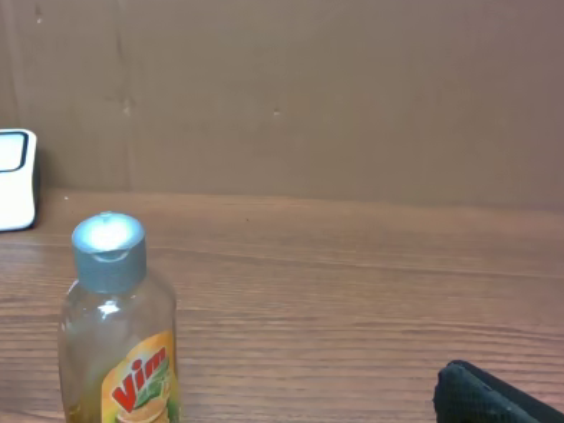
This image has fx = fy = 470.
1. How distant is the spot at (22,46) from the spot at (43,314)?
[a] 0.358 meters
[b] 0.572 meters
[a] 0.358 meters
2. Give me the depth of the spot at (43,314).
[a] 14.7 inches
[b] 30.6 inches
[a] 14.7 inches
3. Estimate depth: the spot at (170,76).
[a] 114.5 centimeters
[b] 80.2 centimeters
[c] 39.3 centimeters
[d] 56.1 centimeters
[d] 56.1 centimeters
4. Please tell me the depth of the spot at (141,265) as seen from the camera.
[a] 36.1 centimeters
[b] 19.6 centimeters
[b] 19.6 centimeters
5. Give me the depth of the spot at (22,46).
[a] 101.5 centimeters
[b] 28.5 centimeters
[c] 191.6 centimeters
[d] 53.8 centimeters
[d] 53.8 centimeters
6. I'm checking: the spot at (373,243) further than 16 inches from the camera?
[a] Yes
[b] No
[a] Yes
